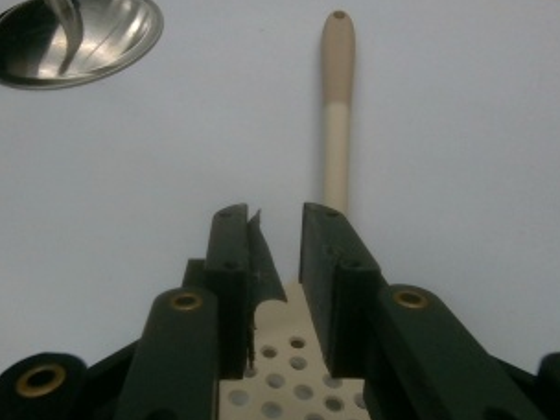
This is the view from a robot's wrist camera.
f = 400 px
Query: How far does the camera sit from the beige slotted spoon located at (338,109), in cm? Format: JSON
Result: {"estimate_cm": 24.7}
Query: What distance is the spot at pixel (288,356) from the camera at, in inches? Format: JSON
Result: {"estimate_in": 5.9}
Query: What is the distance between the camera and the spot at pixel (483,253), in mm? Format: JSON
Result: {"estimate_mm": 204}
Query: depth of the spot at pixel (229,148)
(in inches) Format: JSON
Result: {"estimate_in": 9.4}
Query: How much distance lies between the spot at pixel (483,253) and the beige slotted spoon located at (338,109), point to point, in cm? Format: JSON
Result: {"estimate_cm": 11.2}
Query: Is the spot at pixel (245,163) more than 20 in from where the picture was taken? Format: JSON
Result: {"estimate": false}
